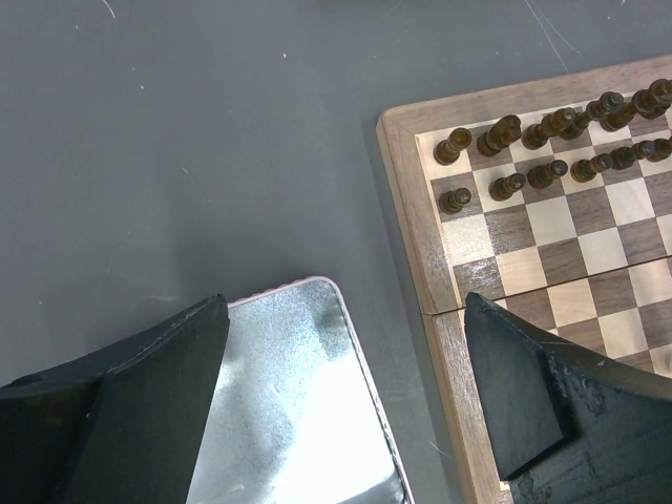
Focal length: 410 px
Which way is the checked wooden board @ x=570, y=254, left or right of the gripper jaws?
To line up with the checked wooden board @ x=570, y=254, the gripper must shift right.

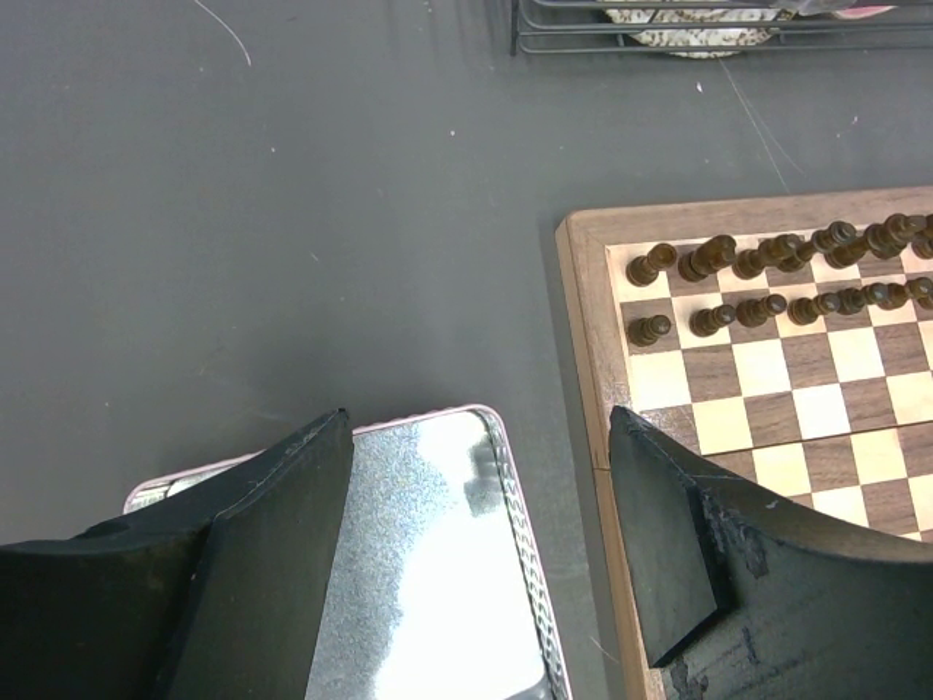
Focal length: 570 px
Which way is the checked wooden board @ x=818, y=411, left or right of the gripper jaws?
To line up with the checked wooden board @ x=818, y=411, the gripper must shift right.

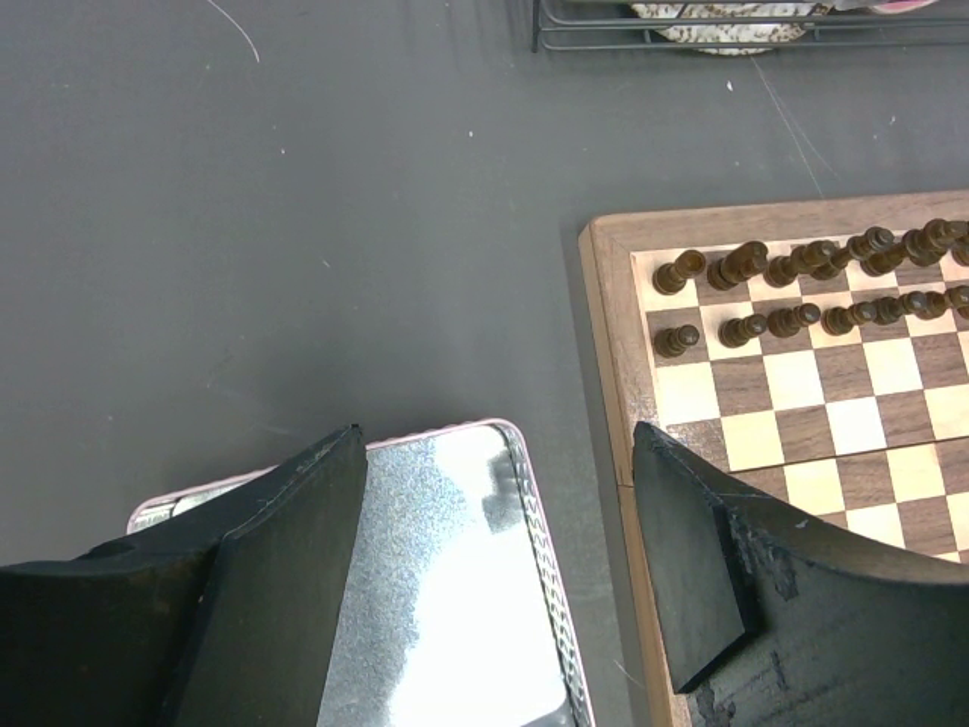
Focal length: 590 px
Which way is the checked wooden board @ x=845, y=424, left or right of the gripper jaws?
To line up with the checked wooden board @ x=845, y=424, the gripper must shift right.

